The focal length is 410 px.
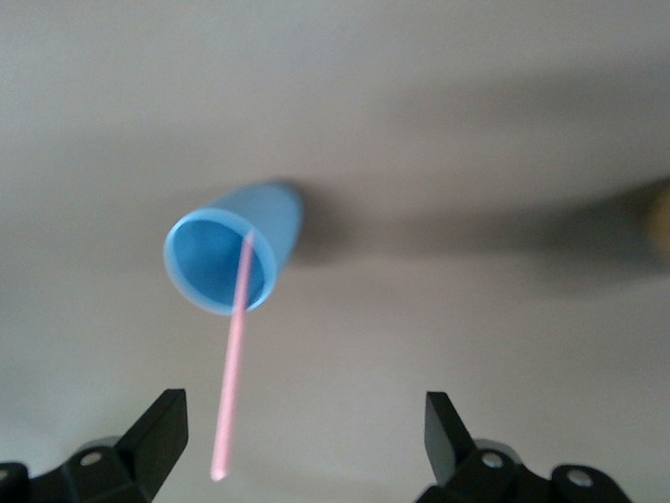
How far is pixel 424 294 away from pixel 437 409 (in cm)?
24.0

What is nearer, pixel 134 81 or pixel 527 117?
pixel 527 117

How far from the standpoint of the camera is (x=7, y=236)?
442 mm

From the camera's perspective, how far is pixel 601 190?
0.29 m

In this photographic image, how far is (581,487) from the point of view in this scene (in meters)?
0.09

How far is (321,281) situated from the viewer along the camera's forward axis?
1.266 feet

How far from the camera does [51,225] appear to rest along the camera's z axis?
0.42 m

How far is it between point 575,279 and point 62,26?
46.3cm

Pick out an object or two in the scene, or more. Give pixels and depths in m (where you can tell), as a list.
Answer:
- blue cup (231, 257): 0.304 m
- chopstick (231, 378)

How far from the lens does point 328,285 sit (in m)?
0.39

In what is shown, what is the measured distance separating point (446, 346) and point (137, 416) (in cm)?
43.9

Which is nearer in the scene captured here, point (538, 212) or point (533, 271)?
point (538, 212)

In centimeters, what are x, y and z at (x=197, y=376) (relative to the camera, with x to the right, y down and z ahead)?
(-16.9, 14.9, 48.8)

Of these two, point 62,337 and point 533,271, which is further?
point 62,337

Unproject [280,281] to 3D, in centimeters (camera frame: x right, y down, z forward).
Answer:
(-5.6, 2.8, 39.7)

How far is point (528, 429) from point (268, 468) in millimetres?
341

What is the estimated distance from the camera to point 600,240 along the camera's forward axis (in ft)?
1.01

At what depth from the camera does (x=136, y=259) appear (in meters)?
0.42
